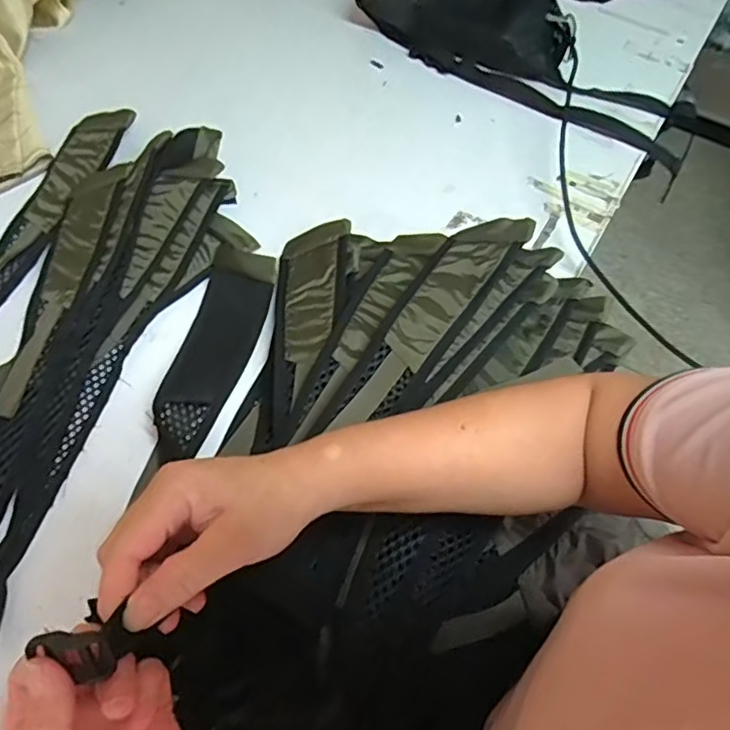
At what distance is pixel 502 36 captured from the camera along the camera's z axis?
0.74m

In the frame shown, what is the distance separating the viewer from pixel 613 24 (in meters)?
0.85

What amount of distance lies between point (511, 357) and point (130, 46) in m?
0.70

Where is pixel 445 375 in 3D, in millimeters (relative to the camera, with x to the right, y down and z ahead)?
(68, 9, 507)

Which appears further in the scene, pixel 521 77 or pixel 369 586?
pixel 521 77

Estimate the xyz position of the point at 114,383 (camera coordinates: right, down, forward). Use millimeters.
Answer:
(-240, 17, 567)

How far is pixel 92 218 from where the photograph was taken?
61.5cm

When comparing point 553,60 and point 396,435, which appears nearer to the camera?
point 396,435

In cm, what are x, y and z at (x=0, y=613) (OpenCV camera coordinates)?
(-28.6, 19.5, 46.7)

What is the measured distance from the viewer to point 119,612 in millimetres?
280

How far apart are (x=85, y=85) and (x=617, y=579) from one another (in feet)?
2.94

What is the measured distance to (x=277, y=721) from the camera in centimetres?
38.2

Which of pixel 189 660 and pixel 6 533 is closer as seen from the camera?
pixel 189 660

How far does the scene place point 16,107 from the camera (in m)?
0.70

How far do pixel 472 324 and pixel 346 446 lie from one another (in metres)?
0.22

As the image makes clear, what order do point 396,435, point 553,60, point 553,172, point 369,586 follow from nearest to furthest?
point 396,435, point 369,586, point 553,172, point 553,60

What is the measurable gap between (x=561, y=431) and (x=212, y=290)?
0.38m

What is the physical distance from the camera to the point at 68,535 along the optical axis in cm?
49.7

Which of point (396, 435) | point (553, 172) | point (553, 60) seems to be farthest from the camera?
point (553, 60)

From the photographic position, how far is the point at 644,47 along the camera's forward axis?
835 mm

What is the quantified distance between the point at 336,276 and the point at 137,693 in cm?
39.9

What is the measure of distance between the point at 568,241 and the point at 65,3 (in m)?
0.73

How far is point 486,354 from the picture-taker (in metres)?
0.53
